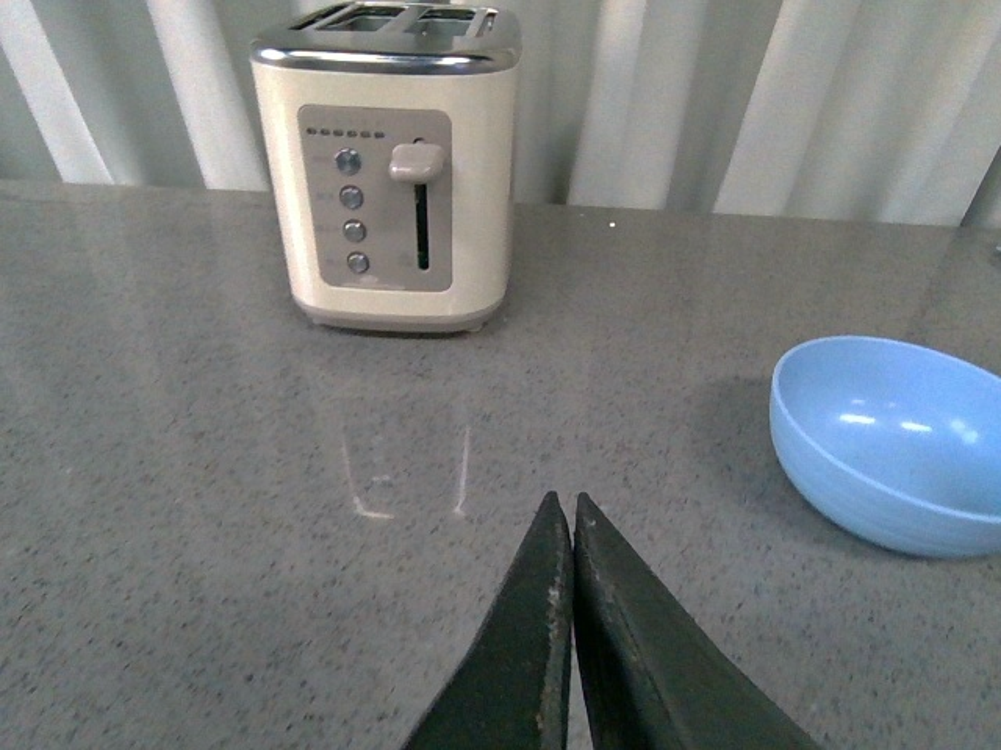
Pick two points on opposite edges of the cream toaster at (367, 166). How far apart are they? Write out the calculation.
Physical span ≈ 14.1 cm
Edges: (269, 166), (510, 166)
Apparent span = 510 - 269 = 241 px
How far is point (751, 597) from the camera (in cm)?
26.9
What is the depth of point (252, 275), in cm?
51.0
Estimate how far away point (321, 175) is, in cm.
35.4
